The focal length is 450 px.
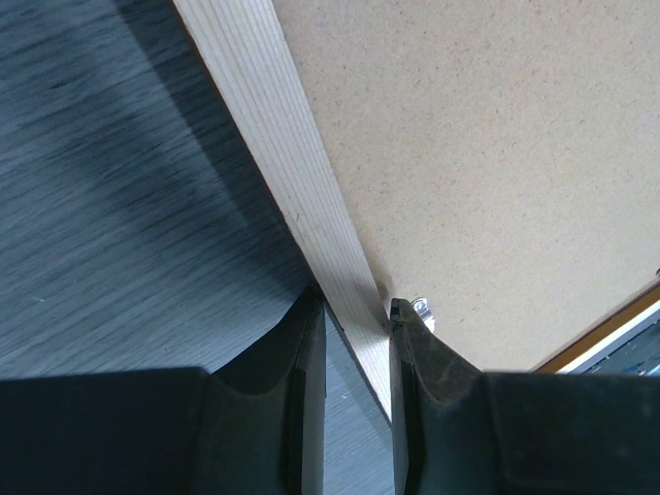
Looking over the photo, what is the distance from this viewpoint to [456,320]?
0.604ft

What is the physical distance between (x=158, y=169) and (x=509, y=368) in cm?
20.9

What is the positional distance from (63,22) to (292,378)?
7.5 centimetres

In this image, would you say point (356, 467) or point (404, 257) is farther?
point (356, 467)

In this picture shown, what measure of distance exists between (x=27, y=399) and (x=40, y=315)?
94 millimetres

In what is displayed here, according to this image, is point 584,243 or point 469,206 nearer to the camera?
point 469,206

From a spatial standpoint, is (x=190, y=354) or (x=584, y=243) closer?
(x=190, y=354)

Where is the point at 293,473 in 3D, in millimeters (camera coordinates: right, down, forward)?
(-6, 41, 81)

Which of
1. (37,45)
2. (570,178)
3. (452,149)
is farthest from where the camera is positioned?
(570,178)

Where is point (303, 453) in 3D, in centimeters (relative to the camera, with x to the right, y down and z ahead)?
(-0.5, 4.2, 9.1)

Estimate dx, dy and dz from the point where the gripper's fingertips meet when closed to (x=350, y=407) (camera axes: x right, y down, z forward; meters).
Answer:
(0.000, 0.057, 0.060)

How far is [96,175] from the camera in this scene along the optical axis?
0.331 ft

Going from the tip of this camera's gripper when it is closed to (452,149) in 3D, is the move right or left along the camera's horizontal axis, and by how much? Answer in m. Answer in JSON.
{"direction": "right", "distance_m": 0.026}

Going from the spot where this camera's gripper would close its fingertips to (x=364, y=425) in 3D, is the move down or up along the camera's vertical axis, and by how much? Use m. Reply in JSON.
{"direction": "down", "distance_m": 0.072}

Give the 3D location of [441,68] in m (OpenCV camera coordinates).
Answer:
(0.029, -0.046, 0.113)

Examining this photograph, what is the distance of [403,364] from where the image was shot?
94mm

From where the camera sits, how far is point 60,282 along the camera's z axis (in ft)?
0.37

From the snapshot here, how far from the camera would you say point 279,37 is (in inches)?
3.60

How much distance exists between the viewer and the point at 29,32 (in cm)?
8.2

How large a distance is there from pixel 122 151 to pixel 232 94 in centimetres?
2.7

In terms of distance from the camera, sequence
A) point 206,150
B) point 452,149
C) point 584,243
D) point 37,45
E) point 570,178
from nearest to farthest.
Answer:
point 37,45, point 206,150, point 452,149, point 570,178, point 584,243

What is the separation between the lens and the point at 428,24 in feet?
0.34

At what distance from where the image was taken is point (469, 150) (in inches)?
5.20

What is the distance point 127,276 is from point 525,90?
12.3 centimetres

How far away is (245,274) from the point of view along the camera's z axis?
13.5 cm

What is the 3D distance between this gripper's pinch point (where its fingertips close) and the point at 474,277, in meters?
0.05

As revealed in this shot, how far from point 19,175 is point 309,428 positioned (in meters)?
0.08
